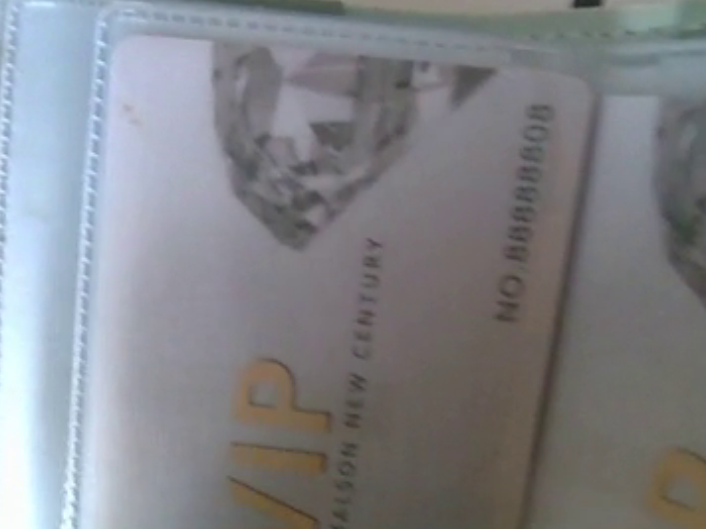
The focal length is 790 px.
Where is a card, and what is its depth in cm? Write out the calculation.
Pixel: (332, 230)
Opposite edges: (89, 367), (536, 417)
Apparent span = √((536 - 89)² + (417 - 367)²) = 450 px
True span ≈ 5.4 cm
Distance = focal length × true span / apparent span = 790 × 5.4 / 450 = 9.5 cm
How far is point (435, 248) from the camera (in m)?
0.089
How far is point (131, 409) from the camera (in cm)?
9.7
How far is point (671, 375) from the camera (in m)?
0.082
